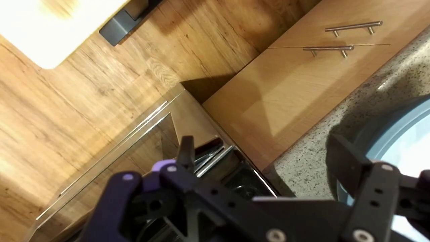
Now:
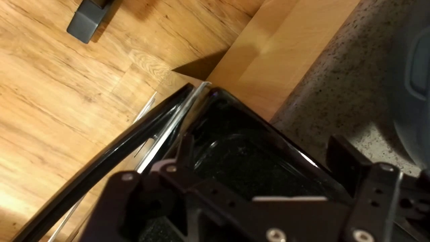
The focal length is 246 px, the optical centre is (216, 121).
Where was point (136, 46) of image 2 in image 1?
[155, 55]
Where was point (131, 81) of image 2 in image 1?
[143, 84]
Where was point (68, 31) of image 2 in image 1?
[100, 31]
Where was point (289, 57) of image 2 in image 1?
[283, 116]
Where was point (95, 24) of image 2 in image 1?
[125, 31]
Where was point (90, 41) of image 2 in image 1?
[117, 44]
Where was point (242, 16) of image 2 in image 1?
[251, 49]
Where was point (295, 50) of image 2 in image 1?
[289, 113]
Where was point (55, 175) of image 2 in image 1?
[55, 153]
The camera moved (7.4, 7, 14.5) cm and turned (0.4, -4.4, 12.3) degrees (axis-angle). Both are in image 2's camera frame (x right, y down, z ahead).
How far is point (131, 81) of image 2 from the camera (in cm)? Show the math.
In image 1: (143, 84)
Lens distortion: small
With the camera's turn undone = (143, 84) rotated by (-0.4, 4.4, -12.3) degrees = (157, 101)
Parallax in x = 157 - 131 = 26 px
Pixels from centre = 157 - 216 = -59 px
Depth = (focal length * move right - pixels from centre * move ahead) / parallax = (246 * 7.4 - (-59) * 14.5) / 26 = (1820.4 - (-855.5)) / 26 = 2675.9 / 26 = 102.9 cm
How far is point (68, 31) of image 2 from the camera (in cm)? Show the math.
In image 1: (100, 31)
Lens distortion: small
With the camera's turn undone = (100, 31) rotated by (-0.4, 4.4, -12.3) degrees = (107, 60)
Parallax in x = 107 - 68 = 39 px
Pixels from centre = 107 - 216 = -109 px
Depth = (focal length * move right - pixels from centre * move ahead) / parallax = (246 * 7.4 - (-109) * 14.5) / 39 = (1820.4 - (-1580.5)) / 39 = 3400.9 / 39 = 87.2 cm
